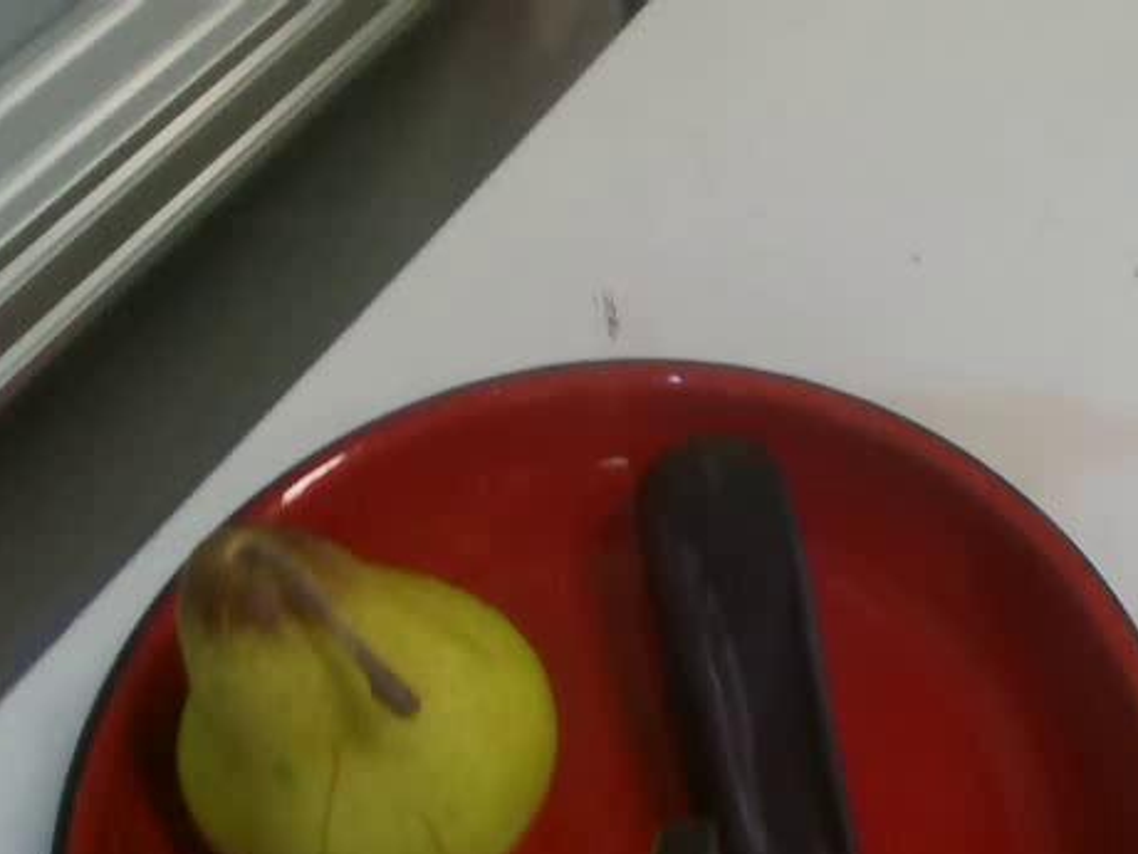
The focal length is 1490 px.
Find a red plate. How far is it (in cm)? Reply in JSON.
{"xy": [1018, 669], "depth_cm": 37.0}
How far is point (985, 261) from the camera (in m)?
0.46
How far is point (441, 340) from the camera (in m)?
0.43
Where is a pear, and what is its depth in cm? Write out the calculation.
Location: (362, 756)
Endpoints: (186, 685), (539, 808)
Size in the image = sqrt((539 - 186)^2 + (808 - 685)^2) = 374 px
Physical size ≈ 7.4 cm
Distance = focal length * physical size / size in the image = 1490 * 7.4 / 374 = 29.5 cm
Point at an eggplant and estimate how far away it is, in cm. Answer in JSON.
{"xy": [755, 719], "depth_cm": 33.3}
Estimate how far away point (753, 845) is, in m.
0.32
